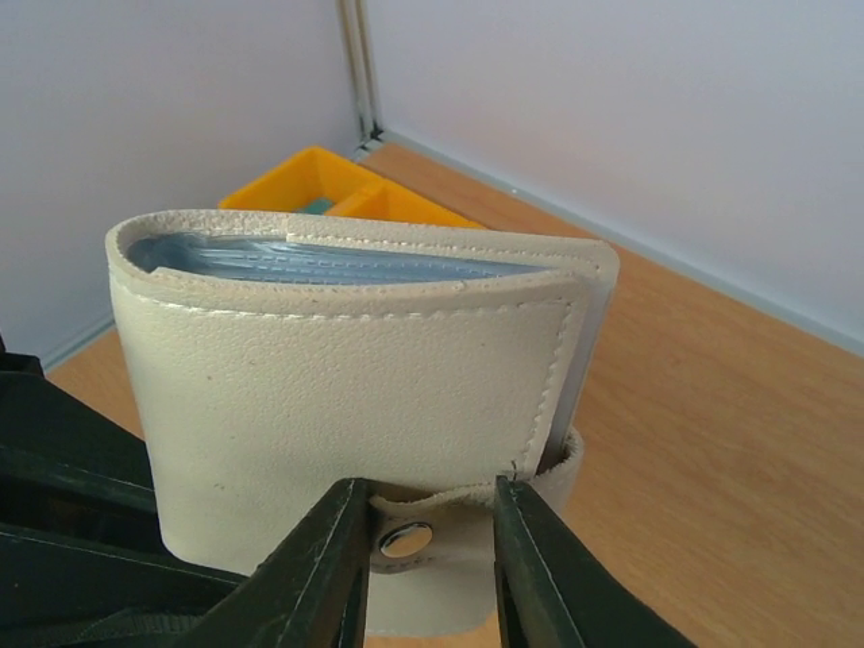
In the image from the wrist camera, what shift lines the gripper up on the card holder seen at (427, 378)? Reply in plain English.
Answer: Move 0.0 inches left and 1.1 inches up.
From the camera, how far is the card holder seen at (427, 378)? Reply in plain English.
Answer: I'd say 3.2 inches.
